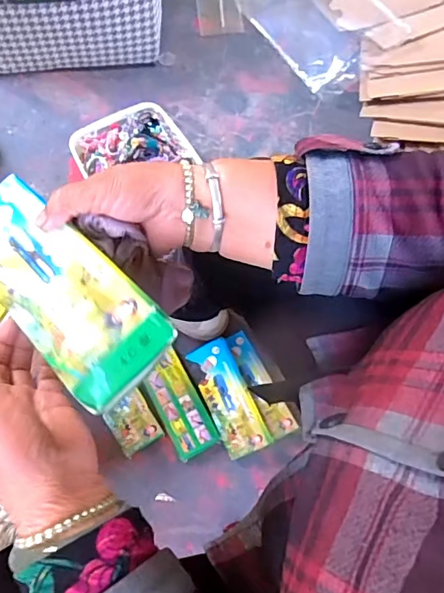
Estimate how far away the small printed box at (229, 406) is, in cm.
76.4
